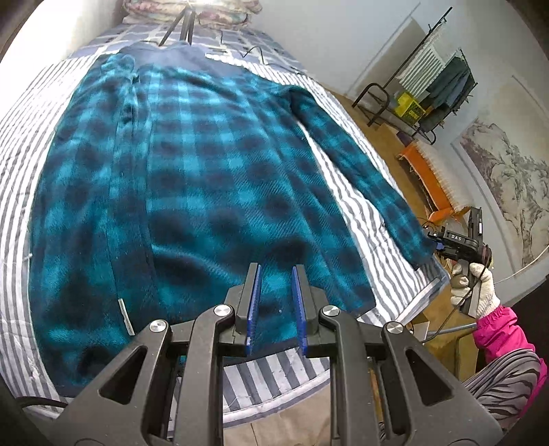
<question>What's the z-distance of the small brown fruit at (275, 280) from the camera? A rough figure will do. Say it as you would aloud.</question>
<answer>Small brown fruit not found</answer>
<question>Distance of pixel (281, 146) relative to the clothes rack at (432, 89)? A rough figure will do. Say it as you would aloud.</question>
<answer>Three hundred three centimetres</answer>
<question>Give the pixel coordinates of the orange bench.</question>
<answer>(428, 175)</answer>
